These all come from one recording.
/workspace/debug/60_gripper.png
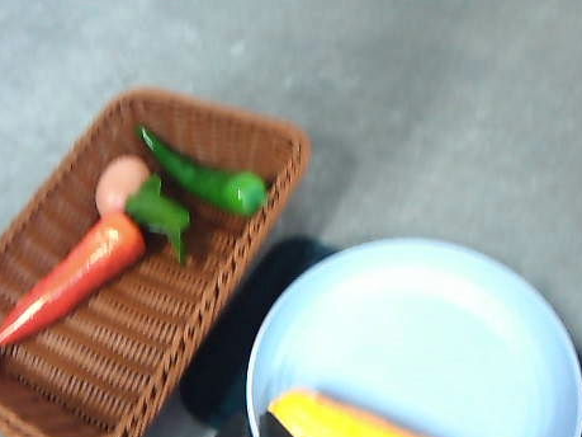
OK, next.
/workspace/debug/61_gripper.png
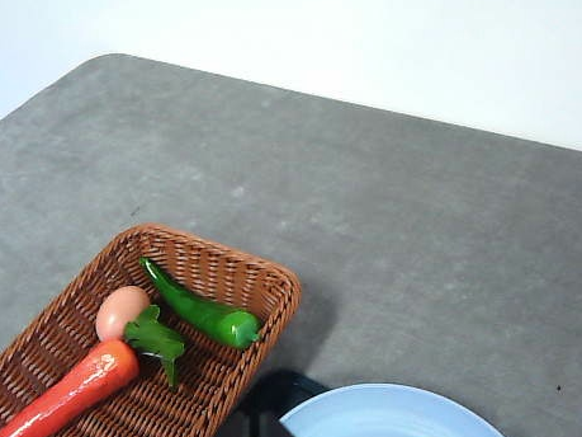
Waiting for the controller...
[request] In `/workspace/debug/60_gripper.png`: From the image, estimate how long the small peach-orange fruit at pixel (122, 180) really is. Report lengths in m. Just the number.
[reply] 0.056
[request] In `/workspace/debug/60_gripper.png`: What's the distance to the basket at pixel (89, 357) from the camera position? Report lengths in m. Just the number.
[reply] 0.435
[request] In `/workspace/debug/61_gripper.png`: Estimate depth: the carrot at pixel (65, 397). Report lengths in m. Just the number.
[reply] 0.448
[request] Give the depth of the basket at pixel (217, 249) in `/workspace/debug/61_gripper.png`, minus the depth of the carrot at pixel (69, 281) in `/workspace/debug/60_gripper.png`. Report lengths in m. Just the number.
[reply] 0.067
